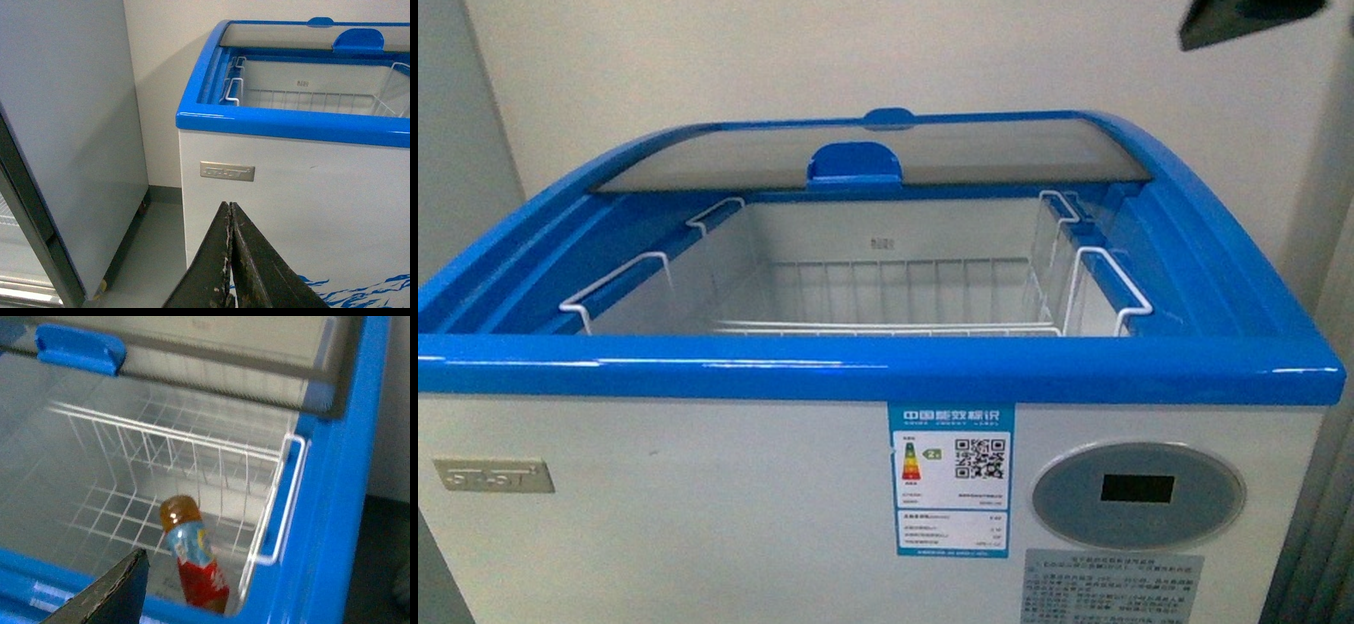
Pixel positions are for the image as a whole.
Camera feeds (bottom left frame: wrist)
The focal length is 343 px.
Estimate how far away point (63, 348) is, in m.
0.328
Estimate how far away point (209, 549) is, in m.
0.483
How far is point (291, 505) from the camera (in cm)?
31.3
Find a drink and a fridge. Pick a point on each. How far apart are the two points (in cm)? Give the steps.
Drink: pixel (192, 555), depth ≈ 46.7 cm
Fridge: pixel (346, 491), depth ≈ 26.5 cm
Offset across the image ≈ 18.2 cm
Depth offset = 46.7 - 26.5 = 20.2 cm
Distance = √(offset across the image² + depth offset²) = √(18.2² + 20.2²) = 27.2 cm
